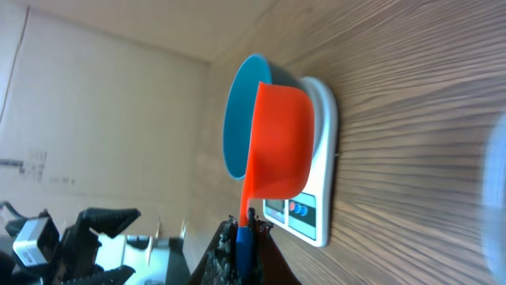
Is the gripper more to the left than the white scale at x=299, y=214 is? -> Yes
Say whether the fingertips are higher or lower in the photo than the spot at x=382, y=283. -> Higher
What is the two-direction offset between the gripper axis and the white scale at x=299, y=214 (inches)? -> 2.5 inches right, 6.3 inches down
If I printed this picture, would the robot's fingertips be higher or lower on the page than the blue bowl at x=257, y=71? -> Lower
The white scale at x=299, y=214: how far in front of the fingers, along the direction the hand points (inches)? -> About 7.9 inches
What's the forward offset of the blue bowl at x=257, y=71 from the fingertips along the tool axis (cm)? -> About 31.1 centimeters
